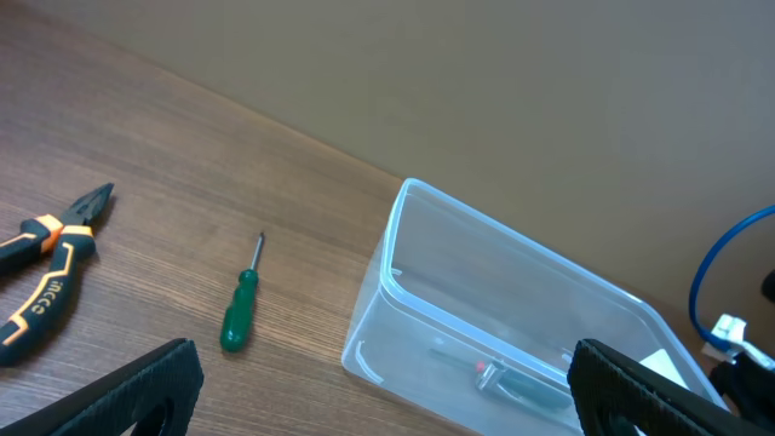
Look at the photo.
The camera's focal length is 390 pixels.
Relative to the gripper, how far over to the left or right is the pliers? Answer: left: 22.1 cm
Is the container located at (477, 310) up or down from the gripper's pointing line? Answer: down
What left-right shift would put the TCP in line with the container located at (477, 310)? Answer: right: 9.8 cm
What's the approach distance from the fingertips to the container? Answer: approx. 27.8 cm
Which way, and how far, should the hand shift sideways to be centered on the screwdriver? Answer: left: 10.4 cm
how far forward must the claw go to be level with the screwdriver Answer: approx. 14.1 cm
